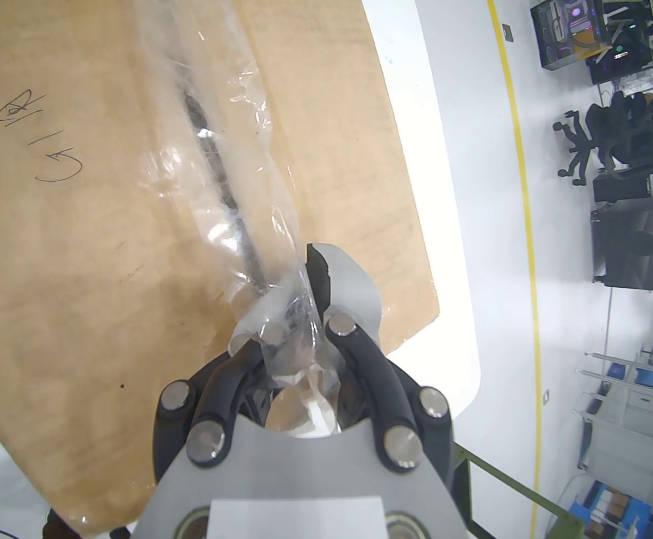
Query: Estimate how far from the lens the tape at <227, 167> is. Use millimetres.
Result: 114
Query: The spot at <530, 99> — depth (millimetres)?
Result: 1873
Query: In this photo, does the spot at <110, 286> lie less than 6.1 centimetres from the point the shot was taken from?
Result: no
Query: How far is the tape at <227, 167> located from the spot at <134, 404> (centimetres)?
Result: 11.0
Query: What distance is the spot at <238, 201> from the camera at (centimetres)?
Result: 11.6
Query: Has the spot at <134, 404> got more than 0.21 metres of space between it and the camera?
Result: no
